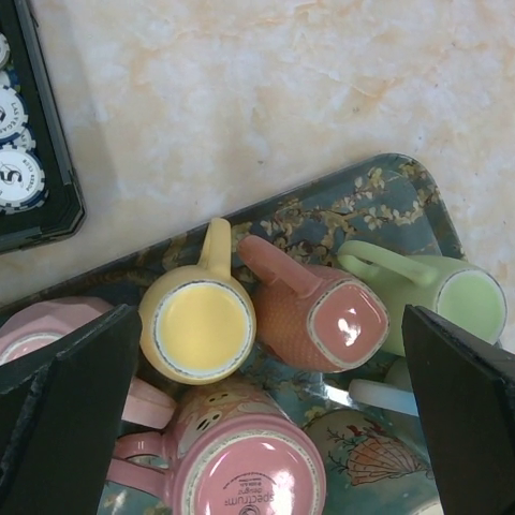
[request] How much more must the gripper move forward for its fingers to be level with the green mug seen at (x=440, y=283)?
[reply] 3.9 in
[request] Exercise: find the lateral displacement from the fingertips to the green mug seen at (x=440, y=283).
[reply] 4.4 in right
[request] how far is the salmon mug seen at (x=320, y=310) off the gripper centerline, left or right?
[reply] 1.2 in right
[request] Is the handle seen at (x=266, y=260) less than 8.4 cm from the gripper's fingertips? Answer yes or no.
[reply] No
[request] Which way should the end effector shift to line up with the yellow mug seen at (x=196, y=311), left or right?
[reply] Left
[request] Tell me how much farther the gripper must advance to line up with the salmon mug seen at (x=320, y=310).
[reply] 2.9 in
